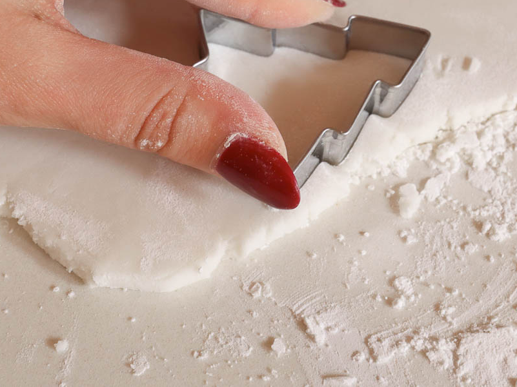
- Looking at the picture, what's the actual width of the cookie cutter near (x=328, y=49) in mm? A rough figure will do.
- Approximately 47 mm.
- What's the depth to the cookie cutter near (x=328, y=49) in mm? A rough figure will do.
- 238 mm.
